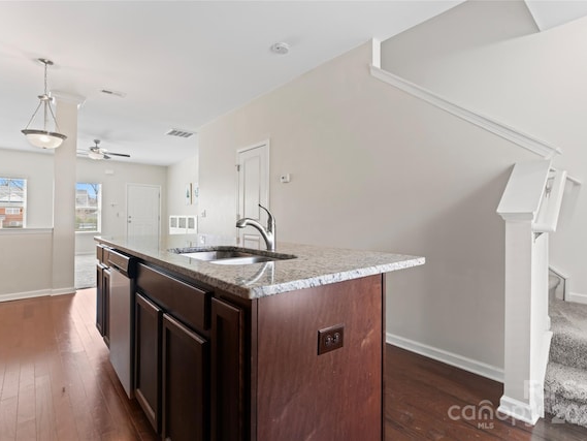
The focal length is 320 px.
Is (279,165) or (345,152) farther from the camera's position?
(279,165)

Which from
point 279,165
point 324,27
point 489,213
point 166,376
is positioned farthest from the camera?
point 279,165

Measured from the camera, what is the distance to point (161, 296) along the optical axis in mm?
1381

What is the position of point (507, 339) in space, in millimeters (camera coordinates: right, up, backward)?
(1214, -674, -1785)

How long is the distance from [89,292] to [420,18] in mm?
5202

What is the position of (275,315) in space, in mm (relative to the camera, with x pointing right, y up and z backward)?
(-50, -276, -929)

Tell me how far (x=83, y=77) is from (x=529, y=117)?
15.4 ft

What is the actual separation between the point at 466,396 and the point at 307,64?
129 inches

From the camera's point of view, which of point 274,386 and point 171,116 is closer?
point 274,386

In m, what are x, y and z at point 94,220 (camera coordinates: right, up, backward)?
(-5.41, 0.00, -8.79)

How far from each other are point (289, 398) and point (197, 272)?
18.8 inches

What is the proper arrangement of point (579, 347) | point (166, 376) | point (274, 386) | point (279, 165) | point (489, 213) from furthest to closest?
point (279, 165)
point (489, 213)
point (579, 347)
point (166, 376)
point (274, 386)

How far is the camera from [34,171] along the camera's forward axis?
795cm

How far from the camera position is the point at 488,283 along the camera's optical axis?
223cm

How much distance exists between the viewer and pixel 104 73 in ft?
12.1

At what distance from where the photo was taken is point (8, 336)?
9.68 ft

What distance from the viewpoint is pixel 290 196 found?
12.6ft

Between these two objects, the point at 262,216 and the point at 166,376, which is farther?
the point at 262,216

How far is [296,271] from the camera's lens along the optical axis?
1.04 metres

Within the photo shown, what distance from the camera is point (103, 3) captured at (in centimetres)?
249

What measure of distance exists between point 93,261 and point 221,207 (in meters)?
4.28

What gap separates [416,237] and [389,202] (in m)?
0.38

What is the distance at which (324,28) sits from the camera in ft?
9.19
